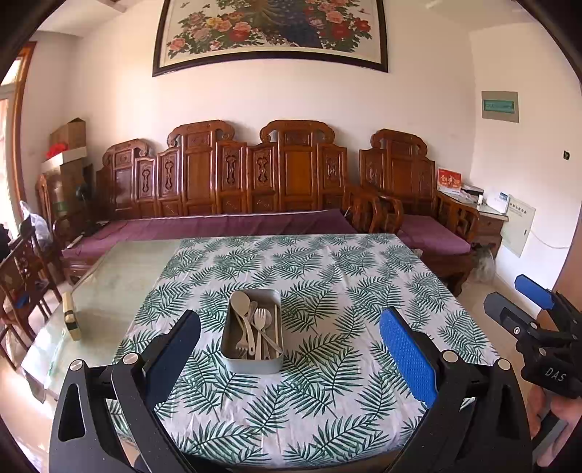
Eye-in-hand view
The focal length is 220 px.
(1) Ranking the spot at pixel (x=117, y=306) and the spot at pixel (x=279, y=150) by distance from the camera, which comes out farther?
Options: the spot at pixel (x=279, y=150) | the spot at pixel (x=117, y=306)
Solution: the spot at pixel (x=279, y=150)
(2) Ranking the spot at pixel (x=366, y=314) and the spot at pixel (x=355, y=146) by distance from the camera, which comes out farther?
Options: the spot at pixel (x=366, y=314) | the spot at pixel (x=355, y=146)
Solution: the spot at pixel (x=355, y=146)
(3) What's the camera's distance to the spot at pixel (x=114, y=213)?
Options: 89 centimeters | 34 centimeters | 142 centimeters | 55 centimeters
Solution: 142 centimeters
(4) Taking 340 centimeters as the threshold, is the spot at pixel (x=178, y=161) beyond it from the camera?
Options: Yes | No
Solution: No
